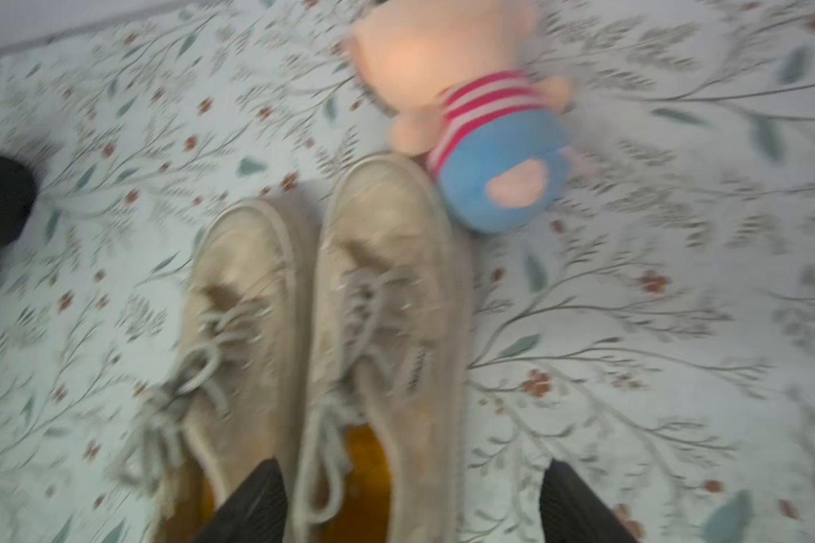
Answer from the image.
can u tell if the shoe at column 377, row 482 is left or right of gripper
A) right B) left
Answer: B
How far forward until the jaws are level with the shoelace at column 366, row 300?
A) 121 mm B) 264 mm C) 56 mm
Answer: A
how far do my fingers have to go to hit the orange insole at column 354, row 535, each way
A) left by 28 mm; down by 99 mm; forward by 47 mm B) right by 28 mm; up by 99 mm; forward by 47 mm C) left by 28 mm; up by 99 mm; forward by 47 mm D) right by 28 mm; down by 99 mm; forward by 47 mm
Answer: A
how much further does the gripper need to advance to be level with the shoe at column 377, row 482
A) 29 mm B) 58 mm C) 115 mm
Answer: B
Does the shoelace at column 366, row 300 lie on the left-hand or right-hand side of the gripper?
A) left B) right
Answer: A
